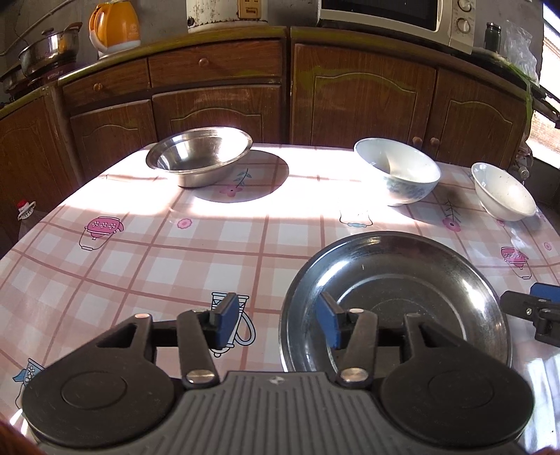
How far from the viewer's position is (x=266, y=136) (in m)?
0.67

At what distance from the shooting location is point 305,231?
305mm

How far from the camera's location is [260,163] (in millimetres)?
426

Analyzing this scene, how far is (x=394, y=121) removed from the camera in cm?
58.8

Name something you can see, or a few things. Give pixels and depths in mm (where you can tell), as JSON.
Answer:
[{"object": "metal bowl", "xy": [199, 154], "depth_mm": 417}, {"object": "small white bowl", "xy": [503, 193]}, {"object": "metal plate", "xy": [413, 279]}, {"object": "tablecloth", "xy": [140, 252], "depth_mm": 277}, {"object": "blue flower bowl", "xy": [399, 171]}]

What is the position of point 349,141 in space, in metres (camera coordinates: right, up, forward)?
(0.188, 0.260, 0.645)

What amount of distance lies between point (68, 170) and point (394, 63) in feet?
3.62

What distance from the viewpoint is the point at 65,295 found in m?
0.22

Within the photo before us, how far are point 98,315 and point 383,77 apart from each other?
71.8cm

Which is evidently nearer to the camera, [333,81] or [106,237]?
[106,237]

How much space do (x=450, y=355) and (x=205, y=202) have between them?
1.103 ft

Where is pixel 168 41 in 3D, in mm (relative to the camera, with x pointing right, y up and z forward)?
(-286, 513, 487)

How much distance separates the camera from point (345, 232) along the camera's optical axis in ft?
1.00

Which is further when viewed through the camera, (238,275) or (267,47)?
(267,47)

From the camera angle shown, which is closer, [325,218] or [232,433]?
[232,433]

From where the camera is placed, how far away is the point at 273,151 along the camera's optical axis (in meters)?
0.46

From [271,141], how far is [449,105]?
0.52 meters

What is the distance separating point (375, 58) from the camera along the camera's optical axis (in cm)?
48.7
